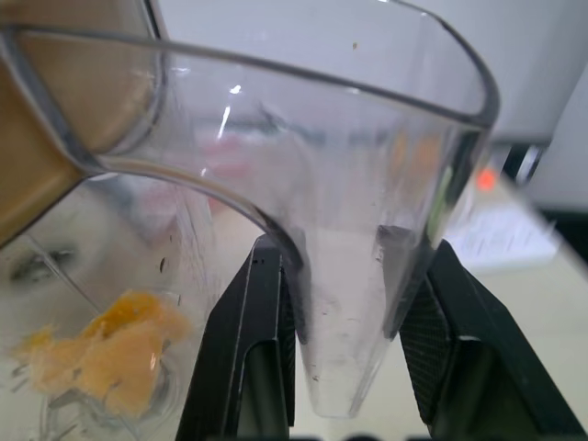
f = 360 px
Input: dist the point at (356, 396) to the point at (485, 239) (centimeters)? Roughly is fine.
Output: 40 centimetres
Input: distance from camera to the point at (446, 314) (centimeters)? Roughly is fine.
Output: 6 centimetres
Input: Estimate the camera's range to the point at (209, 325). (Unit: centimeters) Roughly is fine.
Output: 6 centimetres
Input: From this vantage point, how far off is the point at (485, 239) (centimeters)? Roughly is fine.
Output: 43 centimetres
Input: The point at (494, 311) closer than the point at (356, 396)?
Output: yep
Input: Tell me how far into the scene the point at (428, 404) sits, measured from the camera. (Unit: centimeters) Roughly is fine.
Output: 7 centimetres
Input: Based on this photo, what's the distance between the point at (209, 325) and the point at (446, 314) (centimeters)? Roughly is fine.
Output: 4 centimetres
